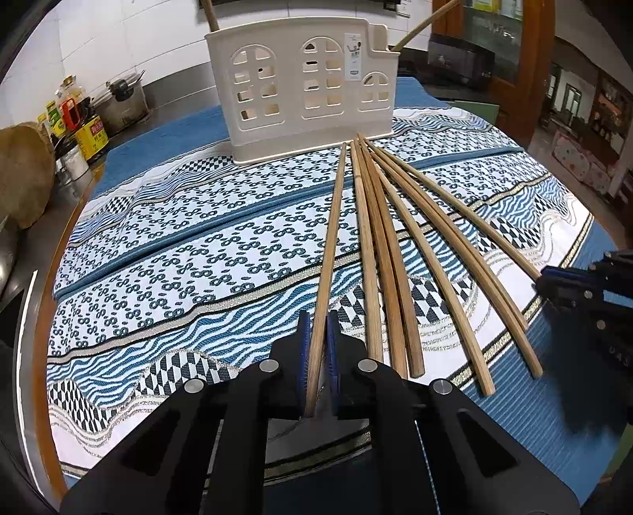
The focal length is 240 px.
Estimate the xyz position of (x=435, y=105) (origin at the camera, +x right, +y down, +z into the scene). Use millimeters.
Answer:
(222, -287, 362)

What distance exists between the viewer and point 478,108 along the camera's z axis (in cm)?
72.8

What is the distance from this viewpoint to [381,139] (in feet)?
0.84

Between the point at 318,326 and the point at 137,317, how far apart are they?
0.12 m

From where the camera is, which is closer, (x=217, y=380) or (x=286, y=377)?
(x=286, y=377)

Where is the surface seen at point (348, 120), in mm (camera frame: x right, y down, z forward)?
(31, -143, 228)

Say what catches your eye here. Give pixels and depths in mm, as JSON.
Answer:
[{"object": "cream utensil holder", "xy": [304, 87], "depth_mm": 186}]

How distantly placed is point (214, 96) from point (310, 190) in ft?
2.26

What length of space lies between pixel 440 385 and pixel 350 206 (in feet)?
0.48

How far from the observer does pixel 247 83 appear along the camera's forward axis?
0.554ft

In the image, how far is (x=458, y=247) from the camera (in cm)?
15.1

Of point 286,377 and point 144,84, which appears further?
point 144,84

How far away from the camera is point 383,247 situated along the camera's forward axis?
0.15 metres

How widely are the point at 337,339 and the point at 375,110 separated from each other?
24.1cm

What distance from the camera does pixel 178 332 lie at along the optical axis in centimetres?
12.5

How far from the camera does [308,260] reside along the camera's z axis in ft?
0.51

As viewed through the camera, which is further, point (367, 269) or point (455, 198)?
point (455, 198)

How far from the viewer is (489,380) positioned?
9.5 cm
